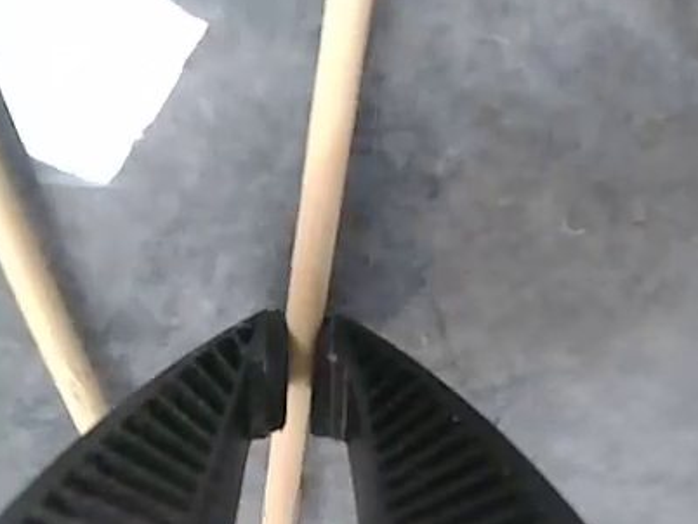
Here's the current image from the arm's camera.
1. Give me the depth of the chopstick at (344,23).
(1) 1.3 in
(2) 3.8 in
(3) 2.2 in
2
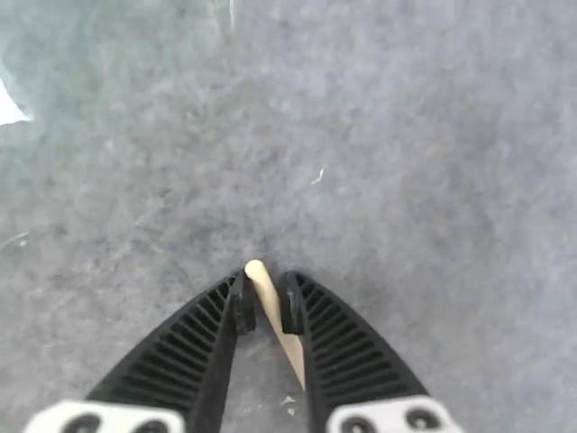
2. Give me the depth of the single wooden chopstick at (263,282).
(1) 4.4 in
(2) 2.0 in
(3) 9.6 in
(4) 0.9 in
1
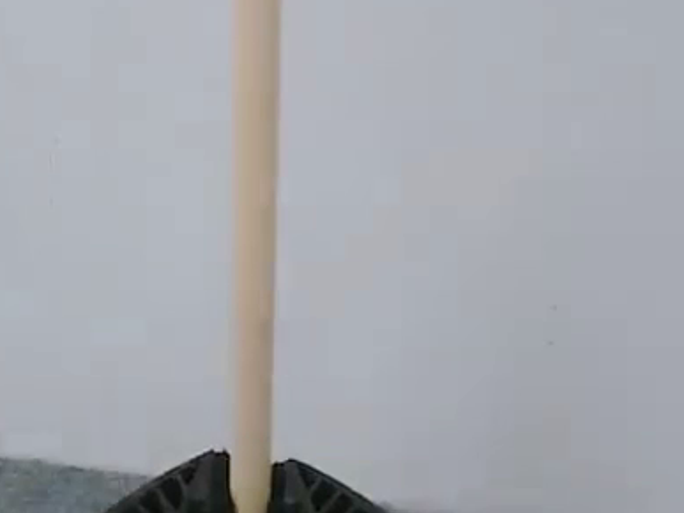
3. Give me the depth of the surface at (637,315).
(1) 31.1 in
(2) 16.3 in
2
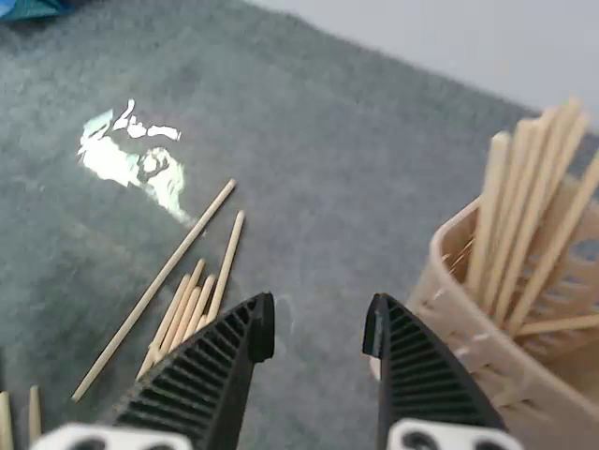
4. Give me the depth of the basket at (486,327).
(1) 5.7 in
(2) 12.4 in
1
